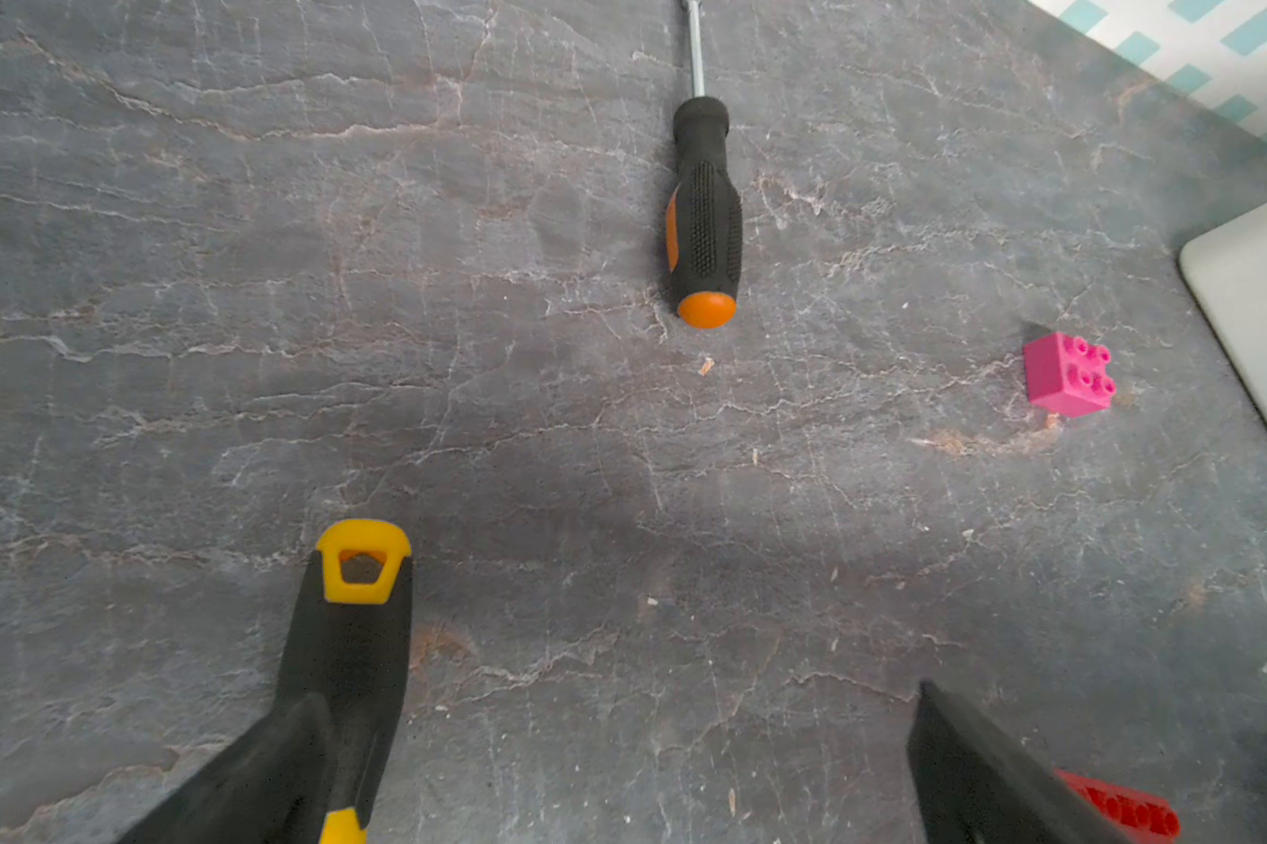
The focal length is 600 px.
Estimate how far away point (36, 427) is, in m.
0.167
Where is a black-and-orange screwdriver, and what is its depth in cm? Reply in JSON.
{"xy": [702, 221], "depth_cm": 23.1}
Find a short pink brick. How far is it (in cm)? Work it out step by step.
Pixel: (1072, 386)
Edge pixels: (1065, 334), (1074, 416)
Span in the image = sqrt((1074 - 1065)^2 + (416 - 334)^2) = 82 px
Actual span ≈ 3.9 cm
Distance from the camera = focal length * actual span / span in the image = 600 * 3.9 / 82 = 28.5 cm
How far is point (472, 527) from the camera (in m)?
0.198
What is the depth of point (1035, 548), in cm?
28.0
